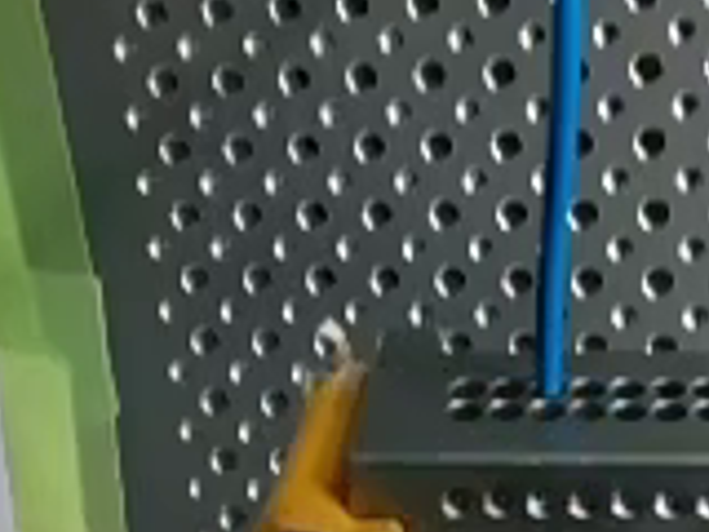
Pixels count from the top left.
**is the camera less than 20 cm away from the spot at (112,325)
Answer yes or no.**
no

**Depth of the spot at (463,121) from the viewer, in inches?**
about 14.4 in

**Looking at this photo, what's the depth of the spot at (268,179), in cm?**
about 39.3 cm

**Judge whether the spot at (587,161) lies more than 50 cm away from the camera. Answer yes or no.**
no

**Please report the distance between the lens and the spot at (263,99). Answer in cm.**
about 38.4 cm

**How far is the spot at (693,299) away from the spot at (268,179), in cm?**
about 12.7 cm

